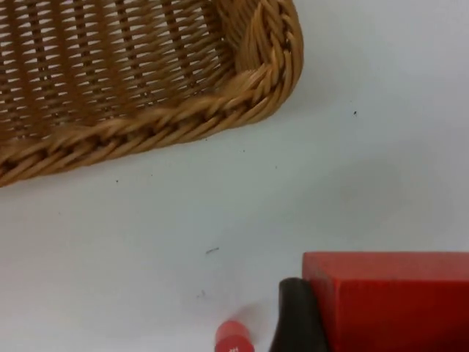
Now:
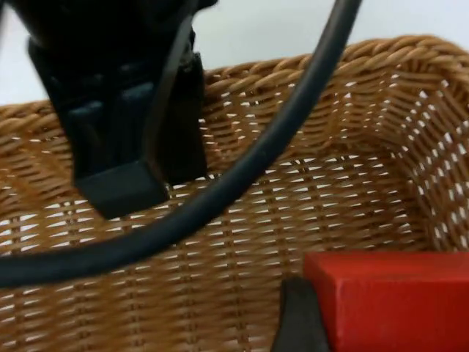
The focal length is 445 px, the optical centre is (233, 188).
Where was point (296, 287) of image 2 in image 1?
on the gripper
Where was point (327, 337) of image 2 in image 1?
on the gripper
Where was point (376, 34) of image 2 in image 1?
out of view
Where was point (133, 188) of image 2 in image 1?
moved
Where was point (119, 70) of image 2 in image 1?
out of view
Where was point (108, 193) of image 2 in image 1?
moved
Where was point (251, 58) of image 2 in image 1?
out of view
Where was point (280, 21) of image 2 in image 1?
out of view
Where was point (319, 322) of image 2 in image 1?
on the gripper
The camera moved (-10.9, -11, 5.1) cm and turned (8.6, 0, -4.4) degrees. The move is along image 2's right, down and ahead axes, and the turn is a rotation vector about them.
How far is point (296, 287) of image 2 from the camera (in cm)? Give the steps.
Same point in image 1: it moves with the camera, so can't triangulate
Depth by eye ≈ 10.8 cm
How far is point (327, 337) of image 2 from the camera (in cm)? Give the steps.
Same point in image 1: it moves with the camera, so can't triangulate
Depth by eye ≈ 8.7 cm
